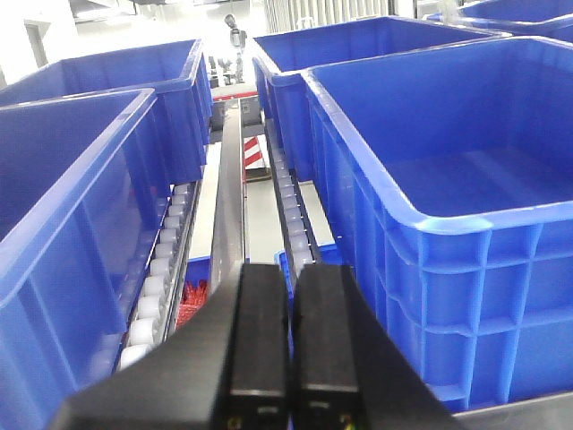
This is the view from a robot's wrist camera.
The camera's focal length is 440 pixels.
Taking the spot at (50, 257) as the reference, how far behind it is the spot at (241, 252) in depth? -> ~19.5 cm
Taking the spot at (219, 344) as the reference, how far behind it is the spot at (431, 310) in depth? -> ~17.8 cm
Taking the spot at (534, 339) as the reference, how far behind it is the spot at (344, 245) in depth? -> ~19.0 cm
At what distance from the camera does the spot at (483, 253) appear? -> ~23.3 cm
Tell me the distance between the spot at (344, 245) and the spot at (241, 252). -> ~11.2 cm
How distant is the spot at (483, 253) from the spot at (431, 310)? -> ~4.9 cm
